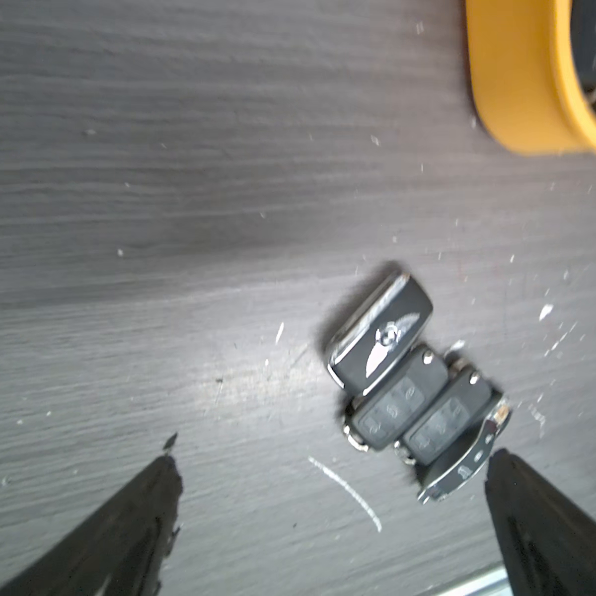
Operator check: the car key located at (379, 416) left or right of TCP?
For the car key located at (379, 416), it's right.
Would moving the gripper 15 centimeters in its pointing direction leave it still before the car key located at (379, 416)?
no
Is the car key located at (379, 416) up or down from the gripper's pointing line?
The gripper should go down.
